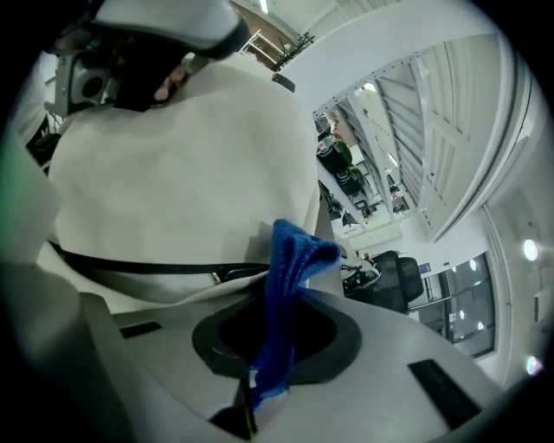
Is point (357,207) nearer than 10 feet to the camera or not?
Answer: Yes
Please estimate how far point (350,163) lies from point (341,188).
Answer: 0.9 feet
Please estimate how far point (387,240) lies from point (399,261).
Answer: 14.5 feet
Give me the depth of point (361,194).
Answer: 4.3 feet
